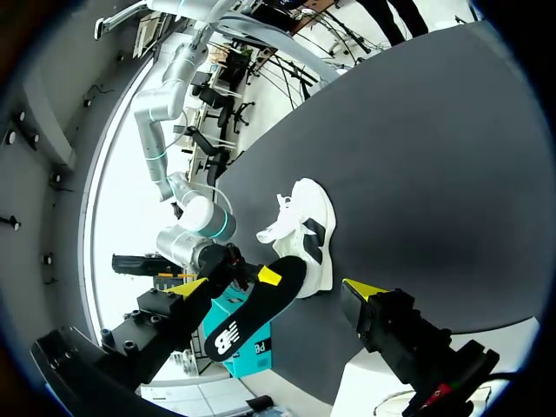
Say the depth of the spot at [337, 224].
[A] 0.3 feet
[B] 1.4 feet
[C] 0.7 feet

B

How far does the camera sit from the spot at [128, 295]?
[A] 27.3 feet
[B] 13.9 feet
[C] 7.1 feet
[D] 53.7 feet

C

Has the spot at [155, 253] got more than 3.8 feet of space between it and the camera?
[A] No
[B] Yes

B

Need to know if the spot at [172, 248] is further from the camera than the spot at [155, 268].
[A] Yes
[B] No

B

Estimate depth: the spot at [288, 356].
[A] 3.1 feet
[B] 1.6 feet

B

